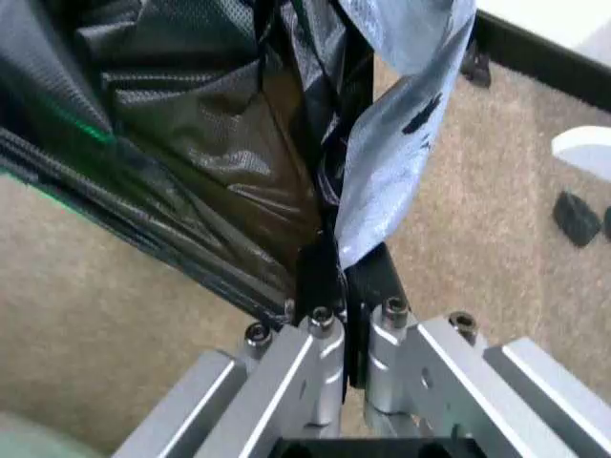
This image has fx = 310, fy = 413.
Along the camera's viewing axis, the surface at (57,385) is 12 in out.
Relative to the camera, the surface at (587,349) sits at a depth of 15 in.
Between the surface at (310,257) and the surface at (76,355), the nearer to the camera turns out to be the surface at (310,257).
The straight-line distance between the surface at (434,168) and the surface at (76,355) is 18 in.
Measured from the camera, the surface at (555,159) sits behind the surface at (33,374) by 7 in.
From the viewpoint of this photo, the surface at (434,168) is 17 in away.
Measured point to point, the surface at (555,159) and the surface at (310,257) are 21 in apart.
